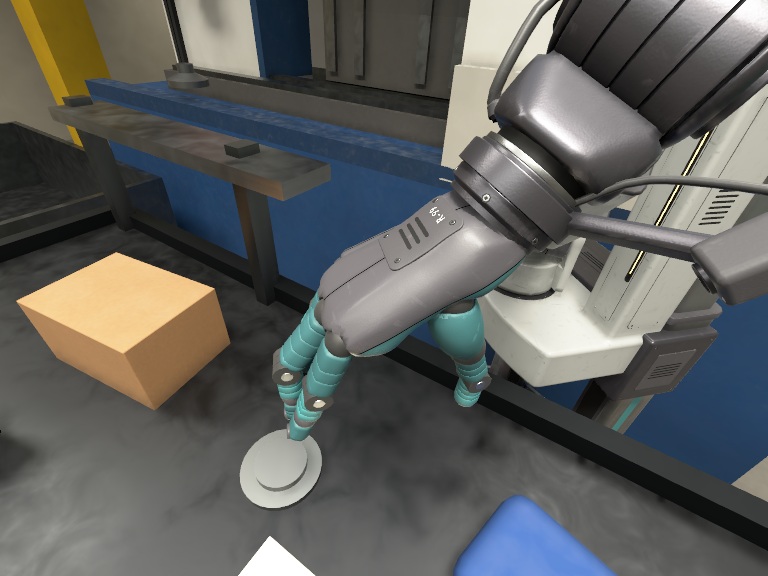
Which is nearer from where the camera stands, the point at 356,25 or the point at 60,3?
the point at 356,25

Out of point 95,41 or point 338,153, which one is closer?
point 338,153

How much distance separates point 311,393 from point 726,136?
56.1 centimetres

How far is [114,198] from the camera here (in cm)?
86.9

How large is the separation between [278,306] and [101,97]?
250.6 centimetres

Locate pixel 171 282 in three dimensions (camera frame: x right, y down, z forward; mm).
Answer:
(-329, -9, 565)

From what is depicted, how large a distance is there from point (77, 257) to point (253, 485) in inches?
28.28

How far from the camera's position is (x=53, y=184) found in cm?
281.9

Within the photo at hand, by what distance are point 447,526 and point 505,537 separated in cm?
7.4

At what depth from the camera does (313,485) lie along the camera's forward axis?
44.2 cm

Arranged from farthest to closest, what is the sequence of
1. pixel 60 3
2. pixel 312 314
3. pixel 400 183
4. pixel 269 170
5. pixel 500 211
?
pixel 60 3
pixel 400 183
pixel 269 170
pixel 312 314
pixel 500 211

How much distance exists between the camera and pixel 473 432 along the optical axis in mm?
517

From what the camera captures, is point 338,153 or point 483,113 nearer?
point 483,113

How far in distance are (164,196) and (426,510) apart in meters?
2.149

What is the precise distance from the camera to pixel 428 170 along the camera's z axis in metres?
1.314

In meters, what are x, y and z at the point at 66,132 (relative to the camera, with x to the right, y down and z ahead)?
(-3.574, -1.751, 4.117)

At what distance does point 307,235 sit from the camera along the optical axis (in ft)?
6.079

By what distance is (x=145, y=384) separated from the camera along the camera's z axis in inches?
19.39

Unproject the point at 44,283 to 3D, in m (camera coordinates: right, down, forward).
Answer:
(-0.686, -0.009, 0.739)

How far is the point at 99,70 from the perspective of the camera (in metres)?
3.422

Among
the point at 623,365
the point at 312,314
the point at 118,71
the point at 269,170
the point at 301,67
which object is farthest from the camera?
the point at 118,71

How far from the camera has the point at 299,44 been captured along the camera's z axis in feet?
7.545

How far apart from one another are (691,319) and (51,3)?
15.408ft
